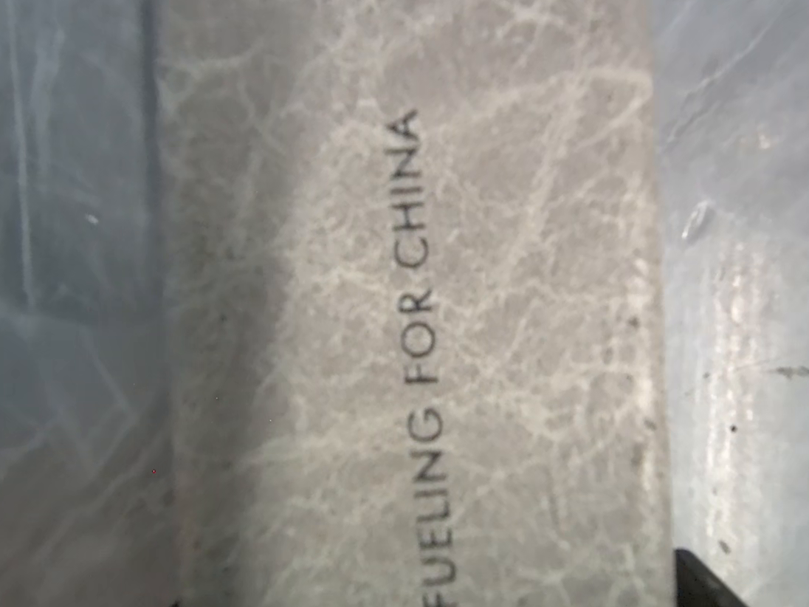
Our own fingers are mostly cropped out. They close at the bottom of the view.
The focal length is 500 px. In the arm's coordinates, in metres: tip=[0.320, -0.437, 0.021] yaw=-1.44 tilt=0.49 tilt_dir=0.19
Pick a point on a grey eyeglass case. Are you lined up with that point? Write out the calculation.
Grey eyeglass case: pixel (418, 246)
Spot straight below the gripper: (463, 571)
Offset right in the picture ~ -0.005 m
Offset up in the picture ~ 0.056 m
Picture right, in the arm's axes = (cos(yaw), sin(yaw)) = (cos(-1.44), sin(-1.44)) = (0.130, -0.991)
Picture up, in the arm's axes = (-sin(yaw), cos(yaw)) = (0.991, 0.130)
Move = offset right * picture right + offset up * picture up = -0.005 * (0.130, -0.991) + 0.056 * (0.991, 0.130) = (0.055, 0.012) m
Target = tip + move = (0.320, -0.437) + (0.055, 0.012) = (0.375, -0.425) m
Distance to move = sqrt(0.055**2 + 0.012**2) = 0.056 m
Lined up (within 0.02 m)? 0.056 >= 0.02, so no
